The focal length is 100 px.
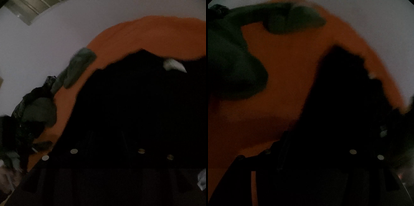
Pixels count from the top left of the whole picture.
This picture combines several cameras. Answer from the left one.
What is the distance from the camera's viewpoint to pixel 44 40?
0.480 metres

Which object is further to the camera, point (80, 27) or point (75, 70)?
point (80, 27)

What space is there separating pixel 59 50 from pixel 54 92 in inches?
14.21

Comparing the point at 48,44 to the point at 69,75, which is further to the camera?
the point at 48,44

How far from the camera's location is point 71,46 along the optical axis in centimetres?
60.7

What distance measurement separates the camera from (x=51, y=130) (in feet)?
1.079

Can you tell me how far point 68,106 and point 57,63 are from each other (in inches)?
17.17

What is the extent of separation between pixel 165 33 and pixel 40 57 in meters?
0.721

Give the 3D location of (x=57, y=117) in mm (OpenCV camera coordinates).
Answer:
(-175, 53, 338)

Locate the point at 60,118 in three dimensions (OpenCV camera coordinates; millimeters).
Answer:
(-152, 56, 323)

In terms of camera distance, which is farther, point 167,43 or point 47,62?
point 47,62

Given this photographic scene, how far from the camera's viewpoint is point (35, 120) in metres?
0.312

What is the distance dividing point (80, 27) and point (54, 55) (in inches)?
12.21

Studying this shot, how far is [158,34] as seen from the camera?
28.2 centimetres

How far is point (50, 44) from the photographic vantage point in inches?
20.45

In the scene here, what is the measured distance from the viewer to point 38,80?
1.789 feet

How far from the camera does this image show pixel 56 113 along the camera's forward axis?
0.345 metres

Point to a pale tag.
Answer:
(173, 64)
